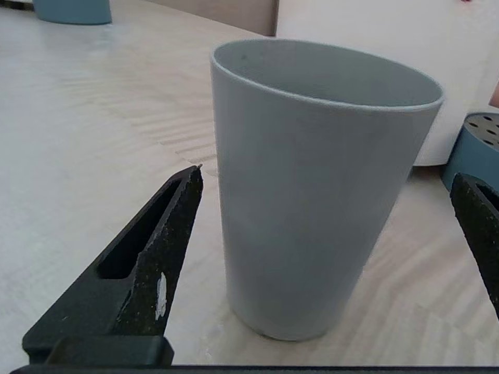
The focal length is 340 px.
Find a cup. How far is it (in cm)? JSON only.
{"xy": [316, 207], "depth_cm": 10.4}
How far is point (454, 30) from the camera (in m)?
0.228
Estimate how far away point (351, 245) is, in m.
0.119
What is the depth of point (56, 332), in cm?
6.2
